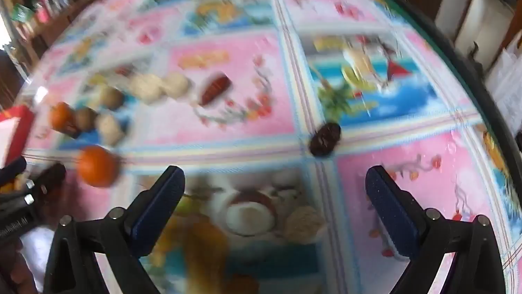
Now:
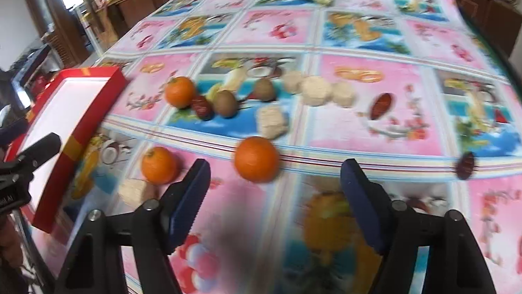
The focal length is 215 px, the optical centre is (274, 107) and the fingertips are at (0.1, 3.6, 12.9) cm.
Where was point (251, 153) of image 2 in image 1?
[87, 163]
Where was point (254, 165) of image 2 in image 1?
[90, 173]
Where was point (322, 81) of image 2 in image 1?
[154, 78]
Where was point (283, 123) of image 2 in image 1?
[117, 129]
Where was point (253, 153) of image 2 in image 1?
[88, 162]
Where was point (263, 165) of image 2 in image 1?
[98, 172]
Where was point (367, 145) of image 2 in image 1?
[196, 135]
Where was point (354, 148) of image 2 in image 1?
[182, 141]
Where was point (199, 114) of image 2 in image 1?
[70, 134]
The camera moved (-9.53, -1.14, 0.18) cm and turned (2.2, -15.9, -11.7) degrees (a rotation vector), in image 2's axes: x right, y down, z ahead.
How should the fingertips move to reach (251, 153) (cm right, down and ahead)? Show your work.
Match in image 1: (87, 163)
Lens distortion: too large to triangulate
Depth by eye: about 13.9 cm
Right of the camera = (x - centre x) * depth / focal length = (251 - 274) * 13.9 / 215 = -1.5 cm
Down from the camera = (y - centre y) * depth / focal length = (153 - 107) * 13.9 / 215 = 3.0 cm
Offset = (right, down, depth) - fingertips = (-1.5, 3.0, 13.9) - (0.1, 3.6, 12.9) = (-1.6, -0.6, 1.0) cm
Between the fingers? maybe
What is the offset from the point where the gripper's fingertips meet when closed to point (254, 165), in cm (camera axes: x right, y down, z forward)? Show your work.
Match in image 1: (90, 173)
Lens distortion: too large to triangulate
Depth by eye: about 13.7 cm
Right of the camera = (x - centre x) * depth / focal length = (254 - 274) * 13.7 / 215 = -1.3 cm
Down from the camera = (y - centre y) * depth / focal length = (165 - 107) * 13.7 / 215 = 3.7 cm
Offset = (right, down, depth) - fingertips = (-1.3, 3.7, 13.7) - (0.1, 3.6, 12.9) = (-1.4, 0.1, 0.8) cm
Between the fingers? maybe
